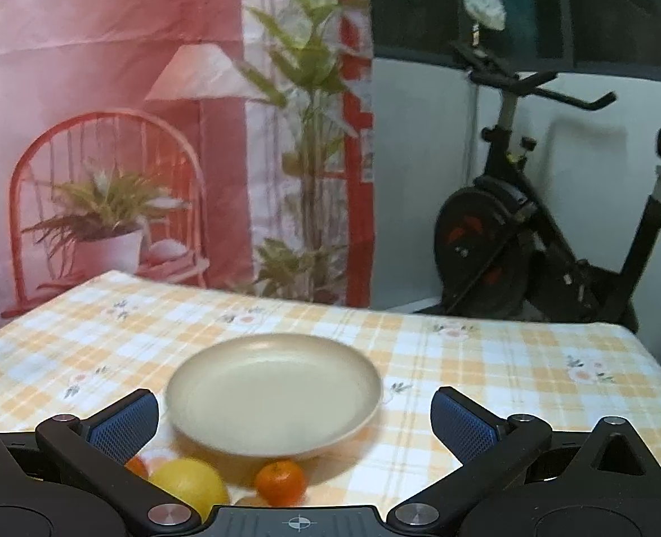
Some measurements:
Range to the spot at (298, 428), in inches? 13.3
Give me the range from the camera to the spot at (72, 334). Report lengths in inches. 19.4
the spot at (383, 295) or the spot at (456, 432) nearer to camera spot at (456, 432)
What's the distance from my viewpoint to the spot at (238, 350), in inches? 17.0
The spot at (403, 11) or the spot at (441, 349): which one is nearer the camera? spot at (441, 349)
I'm wondering how far the spot at (403, 11) is from the spot at (441, 349). Report lengths in inches. 64.2
From the spot at (298, 428), how far is the spot at (456, 432), in inches? 9.8
